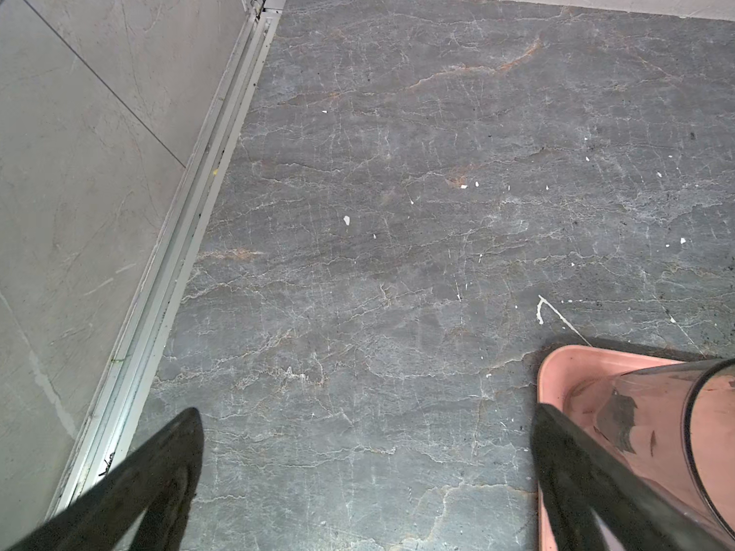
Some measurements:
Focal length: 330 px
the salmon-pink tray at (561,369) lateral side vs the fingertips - Right
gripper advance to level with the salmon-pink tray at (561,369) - 0.148 meters
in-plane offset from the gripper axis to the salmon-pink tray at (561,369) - 0.171 meters right, 0.135 meters down
